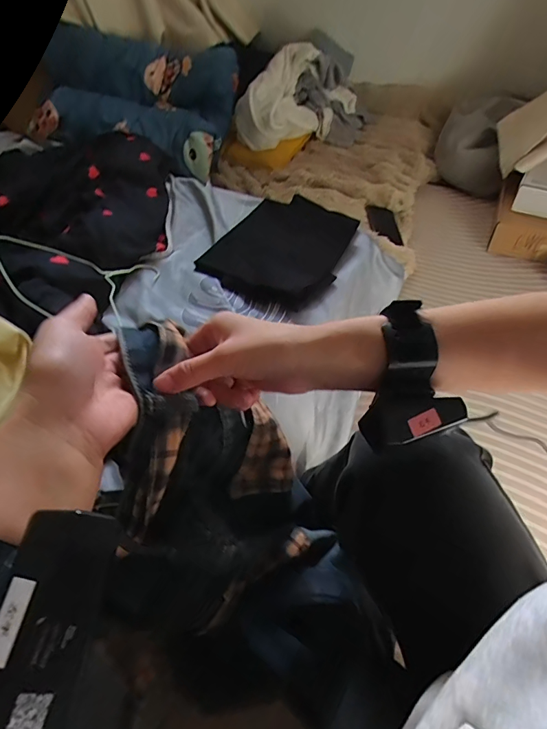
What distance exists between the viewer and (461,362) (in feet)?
0.956

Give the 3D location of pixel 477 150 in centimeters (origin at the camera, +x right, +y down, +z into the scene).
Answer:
(55.5, -58.3, 114.7)

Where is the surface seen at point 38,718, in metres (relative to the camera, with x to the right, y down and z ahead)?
(-0.072, 0.109, 0.129)

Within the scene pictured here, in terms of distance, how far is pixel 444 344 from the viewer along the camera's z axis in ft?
0.941

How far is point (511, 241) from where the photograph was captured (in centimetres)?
108.0

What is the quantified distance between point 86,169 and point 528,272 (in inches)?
43.50

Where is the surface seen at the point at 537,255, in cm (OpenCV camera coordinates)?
(65.9, -27.2, 105.3)

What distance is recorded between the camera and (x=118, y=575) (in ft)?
1.113

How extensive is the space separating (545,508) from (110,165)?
1076 mm

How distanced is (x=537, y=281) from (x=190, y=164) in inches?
38.54

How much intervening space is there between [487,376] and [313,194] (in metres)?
0.936

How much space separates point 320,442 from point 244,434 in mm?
435

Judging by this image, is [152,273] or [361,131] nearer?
[152,273]

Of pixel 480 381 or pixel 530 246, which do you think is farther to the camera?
pixel 530 246

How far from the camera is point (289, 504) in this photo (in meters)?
0.457

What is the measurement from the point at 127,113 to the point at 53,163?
1.112 feet

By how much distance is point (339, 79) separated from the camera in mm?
1313

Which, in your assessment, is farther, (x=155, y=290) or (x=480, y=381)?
(x=155, y=290)

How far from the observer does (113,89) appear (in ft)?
4.324

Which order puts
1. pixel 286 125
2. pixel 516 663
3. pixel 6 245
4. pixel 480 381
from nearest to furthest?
1. pixel 516 663
2. pixel 480 381
3. pixel 6 245
4. pixel 286 125

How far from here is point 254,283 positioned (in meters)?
0.768

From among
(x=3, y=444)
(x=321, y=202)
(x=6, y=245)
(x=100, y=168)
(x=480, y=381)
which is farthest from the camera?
(x=321, y=202)

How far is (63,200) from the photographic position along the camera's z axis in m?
0.942
